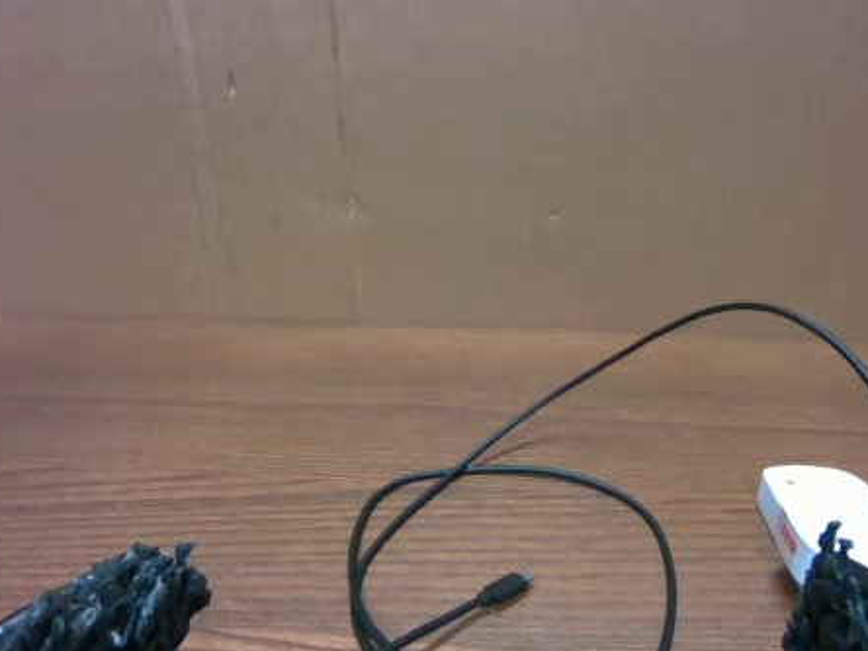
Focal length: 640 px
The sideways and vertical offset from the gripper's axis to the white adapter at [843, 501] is 17cm to the right and 13cm down.
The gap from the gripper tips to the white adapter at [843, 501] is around 28cm.
